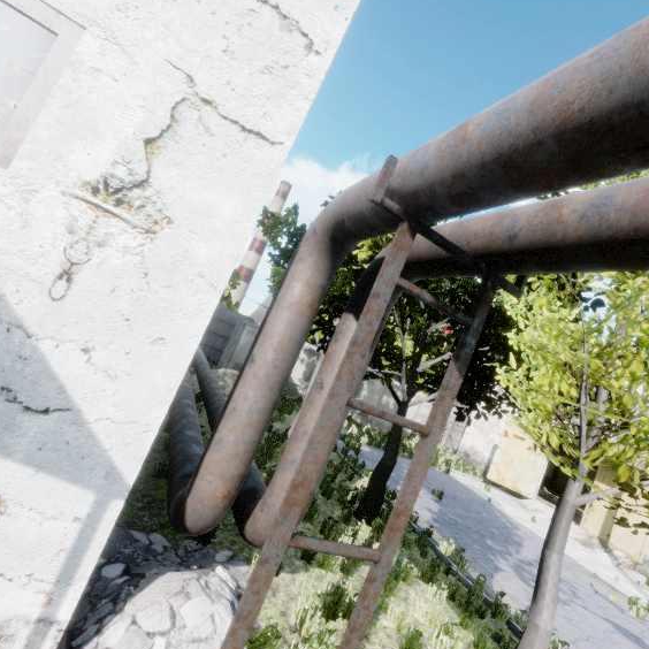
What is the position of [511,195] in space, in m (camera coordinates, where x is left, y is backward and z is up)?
(-1.09, -2.08, 0.75)

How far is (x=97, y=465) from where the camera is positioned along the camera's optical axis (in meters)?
3.35

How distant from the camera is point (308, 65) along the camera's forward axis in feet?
12.1

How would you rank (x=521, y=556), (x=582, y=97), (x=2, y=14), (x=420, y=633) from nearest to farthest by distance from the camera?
(x=582, y=97)
(x=420, y=633)
(x=2, y=14)
(x=521, y=556)

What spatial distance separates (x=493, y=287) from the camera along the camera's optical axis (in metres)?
3.27

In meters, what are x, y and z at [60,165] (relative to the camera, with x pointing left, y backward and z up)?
(2.14, -3.03, 1.30)

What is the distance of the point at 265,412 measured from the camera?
4.33 metres

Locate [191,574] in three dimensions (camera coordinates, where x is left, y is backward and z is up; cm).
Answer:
(159, -458, -302)

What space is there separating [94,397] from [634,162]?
3989 millimetres

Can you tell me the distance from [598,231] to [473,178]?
90cm

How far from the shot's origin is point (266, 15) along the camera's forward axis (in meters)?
3.51

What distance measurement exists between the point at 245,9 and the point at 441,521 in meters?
13.6

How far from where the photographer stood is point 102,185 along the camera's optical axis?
3156 mm

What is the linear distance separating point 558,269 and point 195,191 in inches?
124

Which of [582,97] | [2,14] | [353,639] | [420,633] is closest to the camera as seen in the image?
[582,97]

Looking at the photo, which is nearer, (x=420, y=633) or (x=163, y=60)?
(x=163, y=60)

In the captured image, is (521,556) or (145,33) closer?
(145,33)

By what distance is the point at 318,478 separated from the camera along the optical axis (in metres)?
4.69

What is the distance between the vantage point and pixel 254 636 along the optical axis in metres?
4.45

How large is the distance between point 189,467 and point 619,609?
13811 mm

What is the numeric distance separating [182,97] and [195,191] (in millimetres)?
827

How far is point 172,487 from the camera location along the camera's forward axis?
5.13m

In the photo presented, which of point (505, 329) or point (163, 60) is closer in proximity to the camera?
point (163, 60)
